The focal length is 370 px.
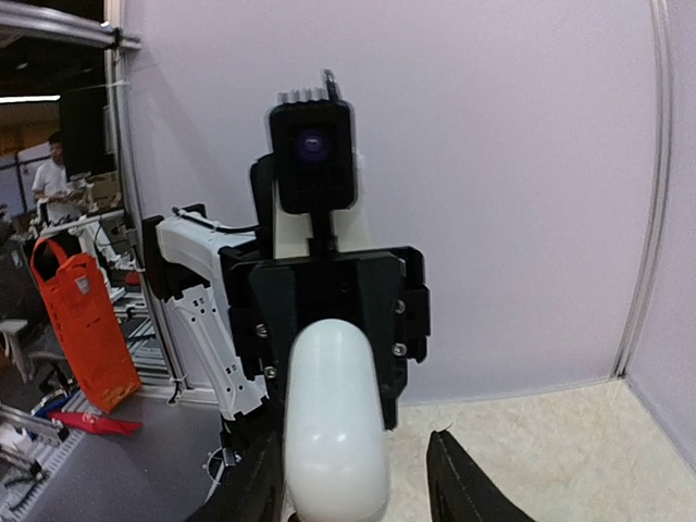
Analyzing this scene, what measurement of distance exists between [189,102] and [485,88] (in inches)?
19.55

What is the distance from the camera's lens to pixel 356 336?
0.370ft

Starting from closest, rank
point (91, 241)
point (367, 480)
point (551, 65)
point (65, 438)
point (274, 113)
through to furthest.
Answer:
point (367, 480) → point (274, 113) → point (551, 65) → point (65, 438) → point (91, 241)

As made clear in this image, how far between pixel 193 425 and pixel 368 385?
697mm

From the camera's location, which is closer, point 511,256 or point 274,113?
point 274,113

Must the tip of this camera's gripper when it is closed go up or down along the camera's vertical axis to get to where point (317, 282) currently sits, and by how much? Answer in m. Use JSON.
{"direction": "up", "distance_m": 0.042}

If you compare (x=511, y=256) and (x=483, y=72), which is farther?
(x=511, y=256)

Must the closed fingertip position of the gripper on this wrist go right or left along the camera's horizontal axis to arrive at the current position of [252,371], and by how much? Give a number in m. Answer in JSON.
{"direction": "left", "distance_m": 0.053}

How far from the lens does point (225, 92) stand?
55.5 centimetres

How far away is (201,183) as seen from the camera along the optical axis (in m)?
0.610

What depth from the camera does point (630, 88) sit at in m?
0.501

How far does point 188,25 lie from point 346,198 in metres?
0.584

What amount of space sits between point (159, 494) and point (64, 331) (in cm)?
37.7

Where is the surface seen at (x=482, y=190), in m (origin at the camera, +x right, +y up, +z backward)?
(0.223, 0.115, -0.590)

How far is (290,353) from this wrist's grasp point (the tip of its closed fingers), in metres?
0.042

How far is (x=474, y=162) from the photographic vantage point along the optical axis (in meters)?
0.574

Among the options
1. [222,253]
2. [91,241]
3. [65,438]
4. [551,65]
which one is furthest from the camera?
[91,241]

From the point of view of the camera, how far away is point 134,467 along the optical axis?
525mm

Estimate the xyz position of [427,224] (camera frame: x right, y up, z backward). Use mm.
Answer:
(132, 59, -615)

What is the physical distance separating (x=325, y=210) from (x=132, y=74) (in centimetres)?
63.0

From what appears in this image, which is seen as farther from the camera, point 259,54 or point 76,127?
point 76,127

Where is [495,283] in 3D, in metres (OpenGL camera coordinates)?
(0.267, -0.043, -0.645)

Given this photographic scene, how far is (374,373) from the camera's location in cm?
10.5

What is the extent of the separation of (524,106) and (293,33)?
397 mm

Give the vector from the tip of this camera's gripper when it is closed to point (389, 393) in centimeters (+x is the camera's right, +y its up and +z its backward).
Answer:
(1.1, 1.2, -1.5)

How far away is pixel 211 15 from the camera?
0.506 m

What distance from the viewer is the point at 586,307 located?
0.654 metres
